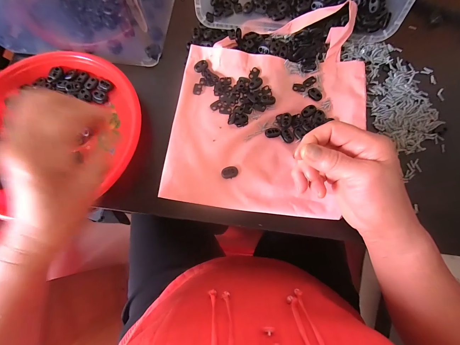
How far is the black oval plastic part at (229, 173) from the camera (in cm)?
31.7
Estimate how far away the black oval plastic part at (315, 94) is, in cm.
35.0
